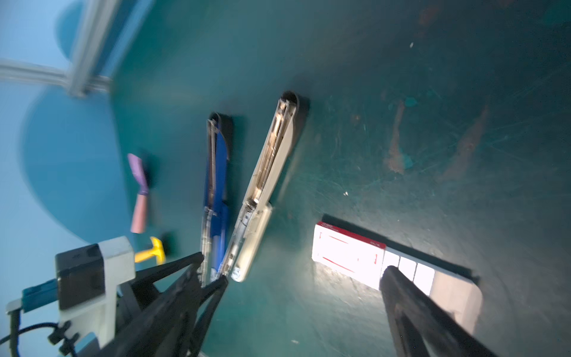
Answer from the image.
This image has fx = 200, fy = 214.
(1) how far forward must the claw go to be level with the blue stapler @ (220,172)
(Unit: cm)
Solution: About 20 cm along the axis.
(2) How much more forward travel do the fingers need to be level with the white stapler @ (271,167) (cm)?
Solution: 15 cm more.
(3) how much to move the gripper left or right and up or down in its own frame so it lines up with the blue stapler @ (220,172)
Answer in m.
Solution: It's 0.10 m left and 0.06 m down in the gripper's frame.
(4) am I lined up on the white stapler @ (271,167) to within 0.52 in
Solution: nope
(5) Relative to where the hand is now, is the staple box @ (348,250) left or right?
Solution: Easy: right.
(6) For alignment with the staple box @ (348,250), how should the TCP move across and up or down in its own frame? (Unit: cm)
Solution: The alignment correction needed for the staple box @ (348,250) in the end effector's frame is 6 cm right and 7 cm down.
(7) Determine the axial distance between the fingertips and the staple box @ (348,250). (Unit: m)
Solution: 0.08 m from the fingertips.
